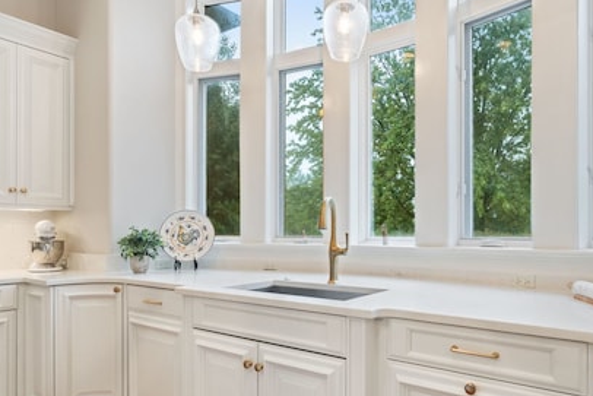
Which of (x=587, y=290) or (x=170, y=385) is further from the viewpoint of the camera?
(x=170, y=385)

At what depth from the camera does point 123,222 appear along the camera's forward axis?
3019 mm

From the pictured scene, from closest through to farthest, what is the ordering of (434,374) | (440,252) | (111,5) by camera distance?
(434,374) → (440,252) → (111,5)

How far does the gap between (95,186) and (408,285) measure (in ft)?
6.92

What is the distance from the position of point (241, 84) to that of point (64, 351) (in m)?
1.99

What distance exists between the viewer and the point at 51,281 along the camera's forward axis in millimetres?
2573

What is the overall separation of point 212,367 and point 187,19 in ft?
5.29

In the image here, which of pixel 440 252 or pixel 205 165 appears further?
pixel 205 165

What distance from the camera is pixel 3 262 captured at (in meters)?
3.12

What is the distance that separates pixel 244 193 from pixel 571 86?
2.02 meters

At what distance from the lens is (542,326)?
122 cm

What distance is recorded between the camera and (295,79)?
3.19m

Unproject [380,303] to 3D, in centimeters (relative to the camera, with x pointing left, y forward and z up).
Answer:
(-31, 165, -39)

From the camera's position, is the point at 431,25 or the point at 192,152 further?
the point at 192,152

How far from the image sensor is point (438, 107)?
2.37m

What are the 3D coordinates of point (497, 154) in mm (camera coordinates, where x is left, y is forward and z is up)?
(-1019, 2268, 219)

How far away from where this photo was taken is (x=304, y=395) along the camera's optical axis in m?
1.67

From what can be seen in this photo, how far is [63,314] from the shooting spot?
8.54 feet

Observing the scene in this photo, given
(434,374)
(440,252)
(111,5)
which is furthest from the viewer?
(111,5)

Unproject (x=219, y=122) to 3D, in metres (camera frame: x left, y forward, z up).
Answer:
(0.55, 3.44, 0.55)

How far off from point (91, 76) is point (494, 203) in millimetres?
2626

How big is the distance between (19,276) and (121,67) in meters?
1.42

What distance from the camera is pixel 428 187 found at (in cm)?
238
